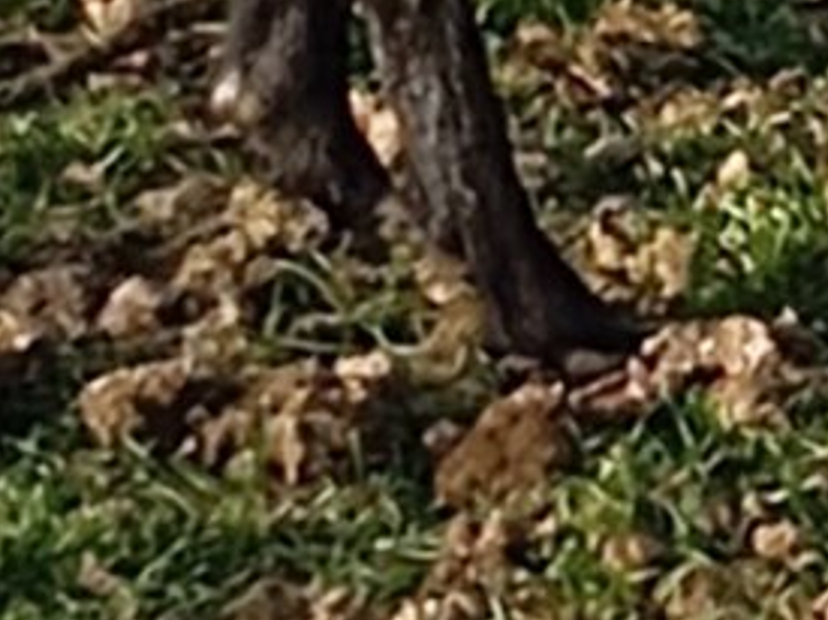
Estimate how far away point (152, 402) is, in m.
4.418
